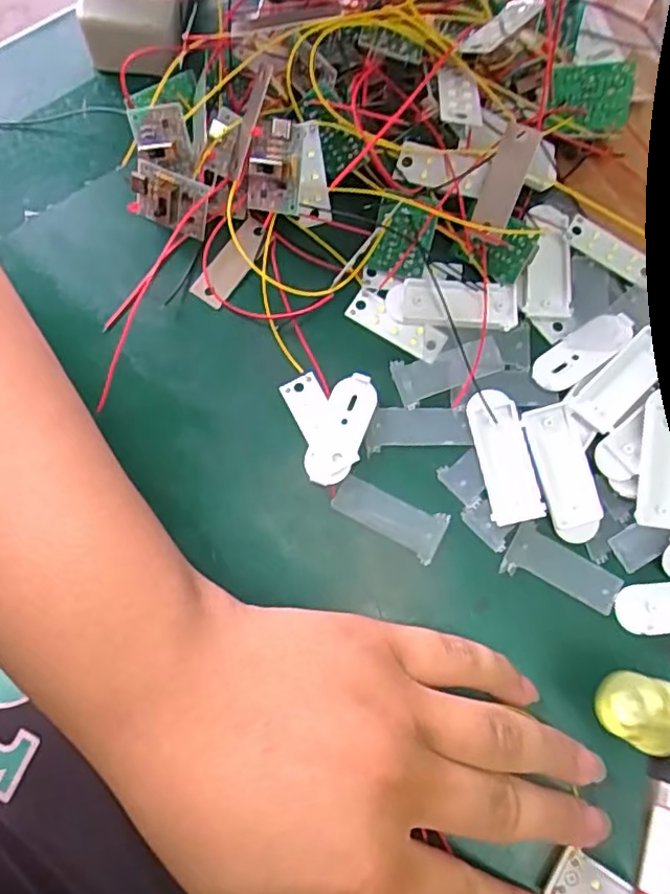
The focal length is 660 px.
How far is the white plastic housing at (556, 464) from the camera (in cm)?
27.7
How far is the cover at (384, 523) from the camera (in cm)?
27.7
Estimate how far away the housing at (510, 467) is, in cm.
28.1
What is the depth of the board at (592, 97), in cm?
28.7
